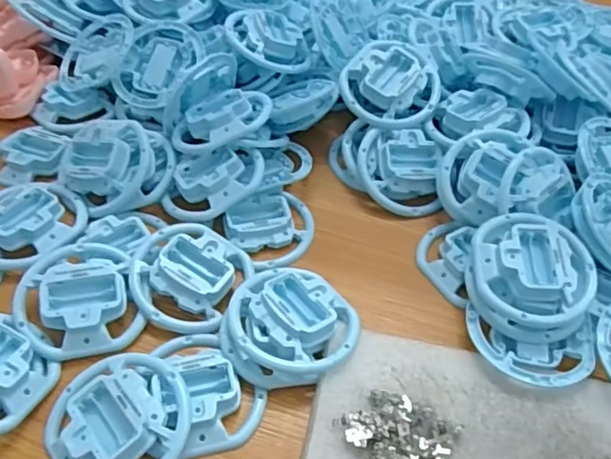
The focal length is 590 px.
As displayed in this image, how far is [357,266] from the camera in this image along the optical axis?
537 mm

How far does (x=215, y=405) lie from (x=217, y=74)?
0.344 meters

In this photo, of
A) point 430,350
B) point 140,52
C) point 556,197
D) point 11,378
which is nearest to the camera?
point 11,378

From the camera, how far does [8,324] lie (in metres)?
0.457

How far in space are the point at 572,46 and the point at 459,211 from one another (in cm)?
31.6

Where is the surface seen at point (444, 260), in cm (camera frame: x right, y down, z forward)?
(12.6, 2.8, 53.3)

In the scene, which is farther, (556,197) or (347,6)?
(347,6)

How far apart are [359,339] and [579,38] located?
1.654ft

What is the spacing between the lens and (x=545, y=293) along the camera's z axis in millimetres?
465

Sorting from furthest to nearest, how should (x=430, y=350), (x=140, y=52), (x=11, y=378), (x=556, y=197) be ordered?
1. (x=140, y=52)
2. (x=556, y=197)
3. (x=430, y=350)
4. (x=11, y=378)

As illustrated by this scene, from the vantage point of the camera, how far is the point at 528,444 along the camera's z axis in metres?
0.421

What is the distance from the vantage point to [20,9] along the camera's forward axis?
682 millimetres

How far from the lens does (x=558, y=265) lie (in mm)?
469

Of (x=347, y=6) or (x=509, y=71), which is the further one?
(x=347, y=6)

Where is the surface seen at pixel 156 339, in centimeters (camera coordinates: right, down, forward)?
(-12.1, 9.0, 47.9)

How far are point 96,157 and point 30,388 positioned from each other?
22.7cm

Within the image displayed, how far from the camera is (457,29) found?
2.359ft

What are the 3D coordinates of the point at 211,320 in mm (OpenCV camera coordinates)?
(-77, 75, 484)

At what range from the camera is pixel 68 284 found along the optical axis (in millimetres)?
473

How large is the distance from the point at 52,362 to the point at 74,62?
0.374m

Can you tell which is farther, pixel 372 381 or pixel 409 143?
pixel 409 143

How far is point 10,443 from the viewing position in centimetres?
41.5

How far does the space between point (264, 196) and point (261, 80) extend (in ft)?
0.518
